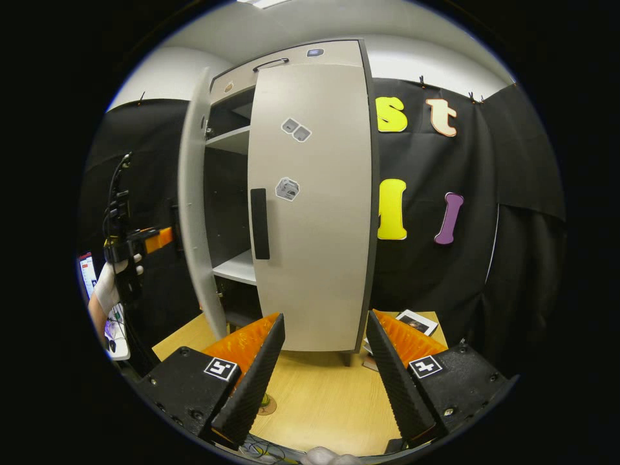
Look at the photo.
Please identify which of the spot at (x=324, y=183) and the spot at (x=424, y=356) is nearest the camera. -> the spot at (x=424, y=356)
What's the depth of the spot at (x=225, y=369) in this frame? No need to be exact. -> 2 inches
Would the spot at (x=350, y=341) be more than 9 inches from the camera in this shot? Yes or no? -> yes
What's the distance to the spot at (x=456, y=295) from the camera position? No need to be exact. -> 32 inches
Quick one: depth of the spot at (x=271, y=119)? No need to be exact. -> 14 inches
